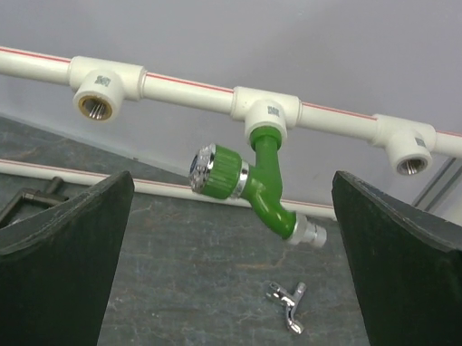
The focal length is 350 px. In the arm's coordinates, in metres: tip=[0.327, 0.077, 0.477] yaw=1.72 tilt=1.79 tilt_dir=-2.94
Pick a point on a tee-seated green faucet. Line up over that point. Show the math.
Tee-seated green faucet: at (221, 176)
Spot straight below the gripper: below the image
Error right in the image ≈ 0.005 m
Error up in the image ≈ 0.069 m
Image right, in the arm's axes = (cos(yaw), sin(yaw)) = (cos(1.72), sin(1.72)) = (-0.149, 0.989)
Image up, in the arm's axes = (-sin(yaw), cos(yaw)) = (-0.989, -0.149)
Move = error right × image right + error up × image up = 0.005 × (-0.149, 0.989) + 0.069 × (-0.989, -0.149) = (-0.069, -0.005) m
Goal = tip + move = (0.327, 0.077) + (-0.069, -0.005) = (0.258, 0.072) m
Length of the move = √((-0.069)² + (-0.005)²) = 0.069 m
Lined up already (within 0.02 m)? 0.069 ≥ 0.02, so no
